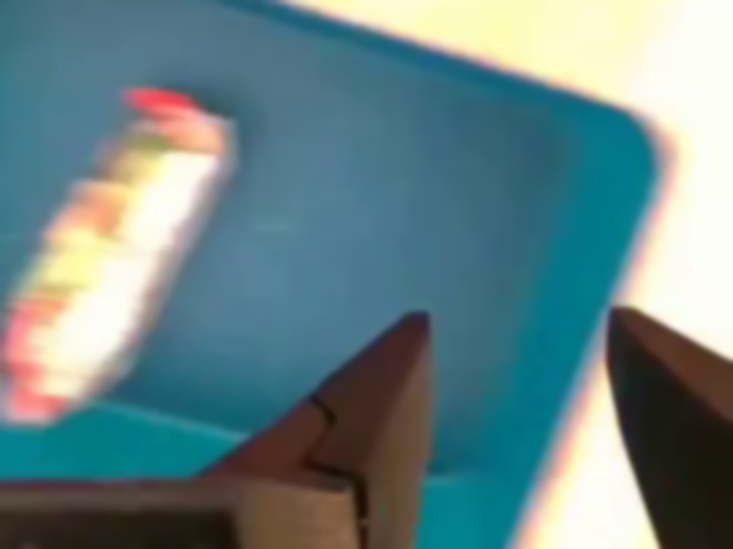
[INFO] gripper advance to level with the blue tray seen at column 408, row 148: 14.9 centimetres.
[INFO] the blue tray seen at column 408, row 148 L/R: Left.
